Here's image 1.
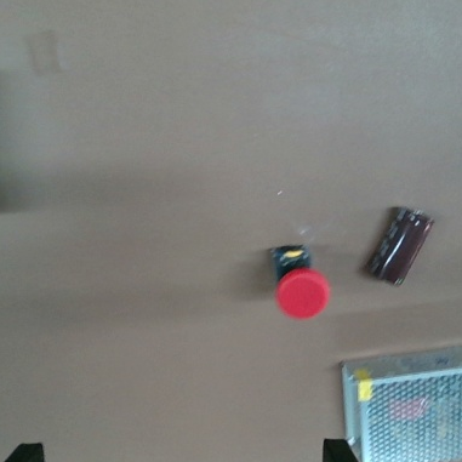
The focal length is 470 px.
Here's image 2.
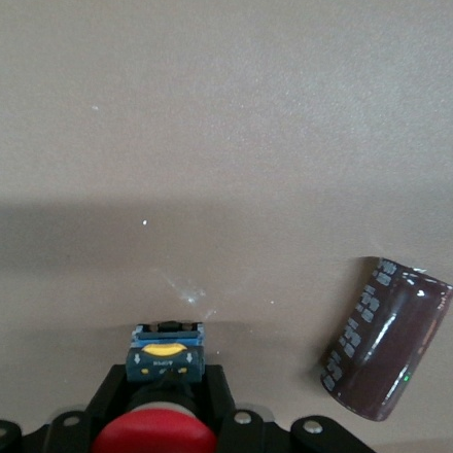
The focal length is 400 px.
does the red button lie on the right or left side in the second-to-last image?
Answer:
right
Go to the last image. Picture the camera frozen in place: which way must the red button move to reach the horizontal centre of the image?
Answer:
right
